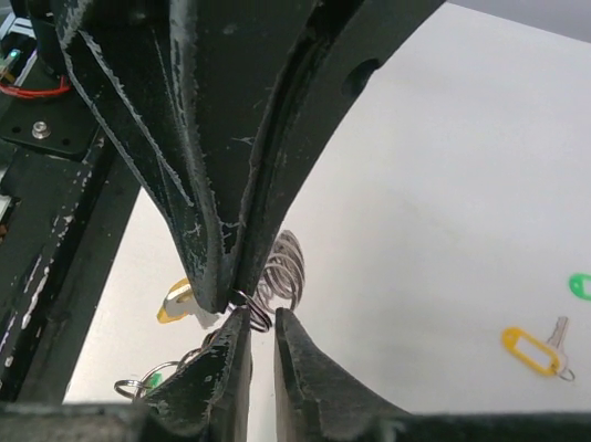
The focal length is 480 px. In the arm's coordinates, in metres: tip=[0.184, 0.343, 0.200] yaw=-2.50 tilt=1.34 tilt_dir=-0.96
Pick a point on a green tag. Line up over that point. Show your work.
Green tag: pixel (578, 281)
Where the gripper would land: (225, 412)
Gap right in the image ≈ 0.306 m
Gap up in the image ≈ 0.116 m
Image right, in the arm's axes = (cos(yaw), sin(yaw)) = (cos(-2.50), sin(-2.50)) = (-0.801, -0.598)
Image up, in the arm's axes = (-sin(yaw), cos(yaw)) = (0.598, -0.801)
Move = gap right · image right + gap up · image up = 0.306 · (-0.801, -0.598) + 0.116 · (0.598, -0.801) = (-0.176, -0.276) m
New position = tip + move = (0.184, 0.343) + (-0.176, -0.276) = (0.008, 0.067) m
Length of the move = √((-0.176)² + (-0.276)²) = 0.327 m
Lined up to begin with (within 0.02 m)? 0.327 ≥ 0.02, so no
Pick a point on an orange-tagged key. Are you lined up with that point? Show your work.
Orange-tagged key: pixel (512, 334)
Where the gripper would land: (225, 412)
Gap right in the image ≈ 0.229 m
Gap up in the image ≈ 0.065 m
Image right, in the arm's axes = (cos(yaw), sin(yaw)) = (cos(-2.50), sin(-2.50)) = (-0.801, -0.598)
Image up, in the arm's axes = (-sin(yaw), cos(yaw)) = (0.598, -0.801)
Move = gap right · image right + gap up · image up = 0.229 · (-0.801, -0.598) + 0.065 · (0.598, -0.801) = (-0.145, -0.189) m
New position = tip + move = (0.184, 0.343) + (-0.145, -0.189) = (0.039, 0.154) m
Length of the move = √((-0.145)² + (-0.189)²) = 0.238 m
Lined up (within 0.02 m)? 0.238 ≥ 0.02, so no
